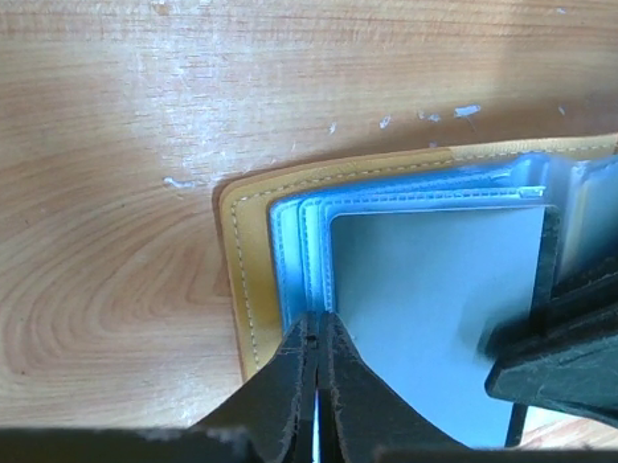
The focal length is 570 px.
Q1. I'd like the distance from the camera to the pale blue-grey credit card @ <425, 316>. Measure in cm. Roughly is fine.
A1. The distance from the camera to the pale blue-grey credit card @ <425, 316> is 15 centimetres.

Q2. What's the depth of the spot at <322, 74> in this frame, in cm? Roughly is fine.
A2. The distance between the lens and the spot at <322, 74> is 13 centimetres.

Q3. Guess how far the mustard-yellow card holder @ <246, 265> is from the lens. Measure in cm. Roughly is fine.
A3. Seen from the camera, the mustard-yellow card holder @ <246, 265> lies at a depth of 14 centimetres.

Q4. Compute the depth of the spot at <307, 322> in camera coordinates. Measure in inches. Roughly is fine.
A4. The spot at <307, 322> is at a depth of 5 inches.

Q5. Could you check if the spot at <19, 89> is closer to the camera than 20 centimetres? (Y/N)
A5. Y

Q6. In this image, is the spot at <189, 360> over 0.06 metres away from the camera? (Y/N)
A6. Y

